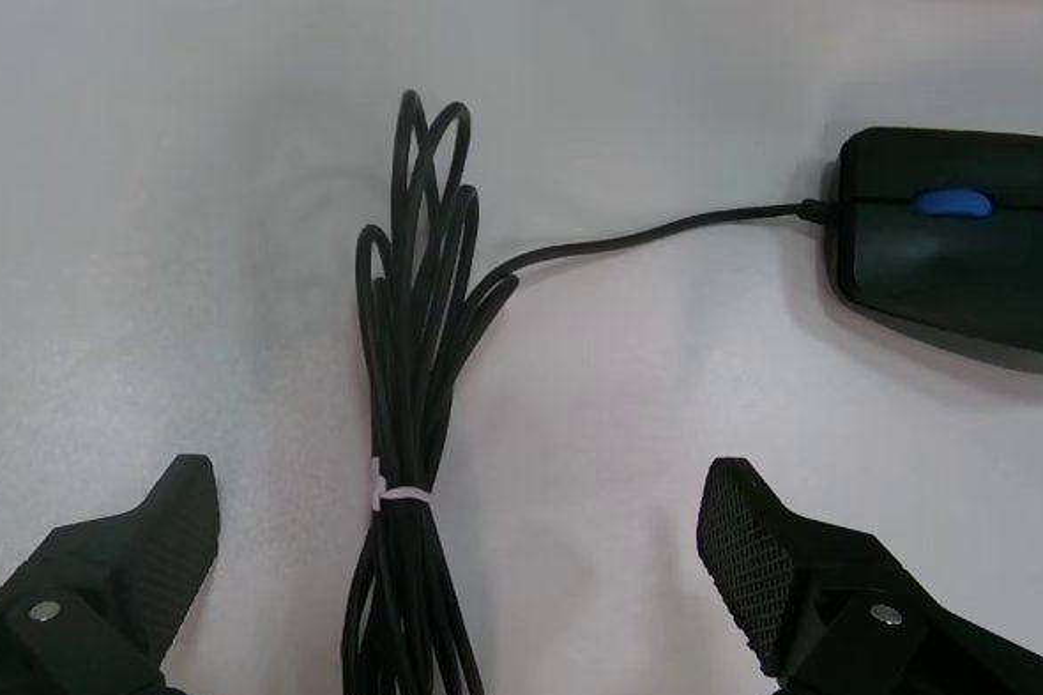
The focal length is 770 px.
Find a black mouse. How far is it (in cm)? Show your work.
Position in the image: (997, 225)
Opposite edges: (990, 359), (1006, 135)
Size in the image = sqrt((1006 - 990)^2 + (359 - 135)^2) = 225 px
True size: about 6.0 cm
Depth = focal length * true size / size in the image = 770 * 6.0 / 225 = 20.5 cm
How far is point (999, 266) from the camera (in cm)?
19.6
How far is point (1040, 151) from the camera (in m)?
0.203
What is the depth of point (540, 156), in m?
0.204
